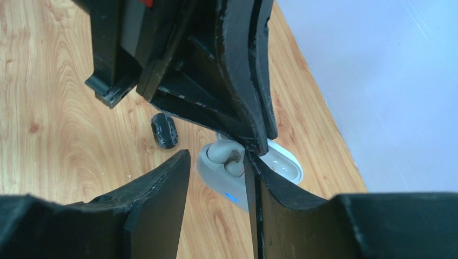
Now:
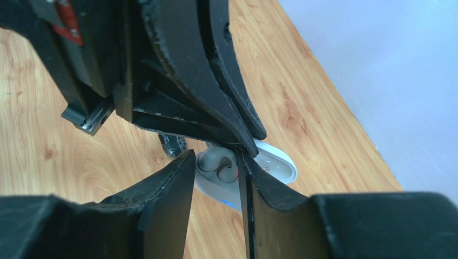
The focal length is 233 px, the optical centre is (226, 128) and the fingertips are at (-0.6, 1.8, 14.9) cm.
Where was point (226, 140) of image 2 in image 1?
[239, 133]
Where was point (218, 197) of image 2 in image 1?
[222, 190]
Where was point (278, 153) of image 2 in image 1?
[287, 154]
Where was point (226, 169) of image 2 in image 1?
[233, 163]
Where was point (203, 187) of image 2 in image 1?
[207, 179]
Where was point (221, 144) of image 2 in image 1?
[233, 137]
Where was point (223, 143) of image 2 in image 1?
[236, 136]
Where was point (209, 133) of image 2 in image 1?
[223, 124]
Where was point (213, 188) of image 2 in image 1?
[218, 180]
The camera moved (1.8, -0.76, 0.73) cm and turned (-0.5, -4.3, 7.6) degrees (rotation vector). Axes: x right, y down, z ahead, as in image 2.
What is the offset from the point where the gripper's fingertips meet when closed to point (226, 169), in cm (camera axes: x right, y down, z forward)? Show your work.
In image 1: (233, 163)
Lens distortion: small
Corrected for the turn = (233, 163) rotated by (0.5, 4.3, -7.6) degrees = (255, 159)
Disparity in x = 255 - 226 = 29 px
Pixels from centre = 255 - 226 = 29 px
Depth = (focal length * move right - pixels from centre * move ahead) / disparity = (233 * 1.8 - 29 * 0.73) / 29 = (419.4 - 21.17) / 29 = 398.23 / 29 = 13.7 cm
Right of the camera = (x - centre x) * depth / focal length = (226 - 226) * 13.7 / 233 = 0.0 cm
Down from the camera = (y - centre y) * depth / focal length = (169 - 128) * 13.7 / 233 = 2.4 cm
Offset = (right, down, depth) - fingertips = (0.0, 2.4, 13.7) - (-0.6, 1.8, 14.9) = (0.6, 0.6, -1.2) cm
Is that point where the fingertips would close? yes
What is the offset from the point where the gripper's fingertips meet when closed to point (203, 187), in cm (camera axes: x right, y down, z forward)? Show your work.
In image 1: (207, 179)
Lens distortion: small
Corrected for the turn = (207, 179) rotated by (0.5, 4.3, -7.6) degrees = (231, 178)
Disparity in x = 231 - 203 = 28 px
Pixels from centre = 231 - 226 = 5 px
Depth = (focal length * move right - pixels from centre * move ahead) / disparity = (233 * 1.8 - 5 * 0.73) / 28 = (419.4 - 3.65) / 28 = 415.75 / 28 = 14.8 cm
Right of the camera = (x - centre x) * depth / focal length = (203 - 226) * 14.8 / 233 = -1.5 cm
Down from the camera = (y - centre y) * depth / focal length = (187 - 128) * 14.8 / 233 = 3.7 cm
Offset = (right, down, depth) - fingertips = (-1.5, 3.7, 14.8) - (-0.6, 1.8, 14.9) = (-0.9, 1.9, -0.1) cm
Is that point where the fingertips would close? maybe
